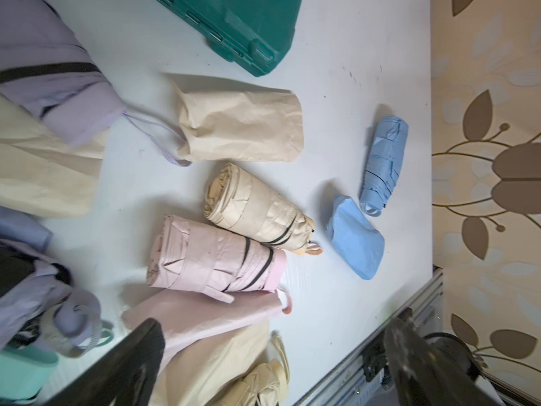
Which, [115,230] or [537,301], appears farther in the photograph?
[537,301]

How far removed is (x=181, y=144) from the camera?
0.24 meters

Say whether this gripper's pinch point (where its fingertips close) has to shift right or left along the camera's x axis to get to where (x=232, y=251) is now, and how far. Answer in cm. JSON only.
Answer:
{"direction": "left", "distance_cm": 4.0}

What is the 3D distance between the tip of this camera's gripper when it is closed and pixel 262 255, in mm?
170

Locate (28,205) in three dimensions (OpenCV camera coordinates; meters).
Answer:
(-0.178, 0.001, 0.169)

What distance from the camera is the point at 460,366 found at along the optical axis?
0.41 m

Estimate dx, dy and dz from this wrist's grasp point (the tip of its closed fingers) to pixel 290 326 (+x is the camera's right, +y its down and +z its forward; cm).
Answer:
(2.9, 12.8, 25.3)

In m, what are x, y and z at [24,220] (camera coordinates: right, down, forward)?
(-0.188, 0.012, 0.175)

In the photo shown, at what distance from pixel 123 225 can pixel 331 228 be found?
0.26 metres

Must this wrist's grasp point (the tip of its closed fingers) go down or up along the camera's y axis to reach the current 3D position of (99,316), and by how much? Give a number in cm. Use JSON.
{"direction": "down", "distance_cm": 3.1}

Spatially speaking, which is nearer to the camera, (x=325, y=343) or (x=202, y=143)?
(x=202, y=143)

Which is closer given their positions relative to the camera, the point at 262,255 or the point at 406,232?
the point at 262,255

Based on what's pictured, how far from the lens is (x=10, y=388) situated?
0.16 metres

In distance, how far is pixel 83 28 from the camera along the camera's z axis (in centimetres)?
19.5

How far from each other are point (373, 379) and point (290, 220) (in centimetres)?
42.6

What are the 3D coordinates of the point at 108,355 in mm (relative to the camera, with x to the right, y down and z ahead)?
(-52, 46, 73)

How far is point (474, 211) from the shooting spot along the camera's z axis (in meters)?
0.59

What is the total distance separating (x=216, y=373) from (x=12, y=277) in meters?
0.20

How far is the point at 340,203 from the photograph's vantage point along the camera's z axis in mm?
341

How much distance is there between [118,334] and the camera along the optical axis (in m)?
0.22

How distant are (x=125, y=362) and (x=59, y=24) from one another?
223 millimetres

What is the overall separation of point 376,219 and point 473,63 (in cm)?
45.3

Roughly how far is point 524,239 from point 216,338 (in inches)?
28.32

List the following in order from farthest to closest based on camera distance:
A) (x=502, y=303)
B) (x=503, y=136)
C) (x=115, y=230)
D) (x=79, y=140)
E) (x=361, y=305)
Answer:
(x=502, y=303), (x=503, y=136), (x=361, y=305), (x=115, y=230), (x=79, y=140)

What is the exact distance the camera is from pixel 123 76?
0.21m

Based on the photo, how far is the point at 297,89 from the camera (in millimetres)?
324

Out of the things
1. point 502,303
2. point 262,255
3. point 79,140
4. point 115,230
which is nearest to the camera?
point 79,140
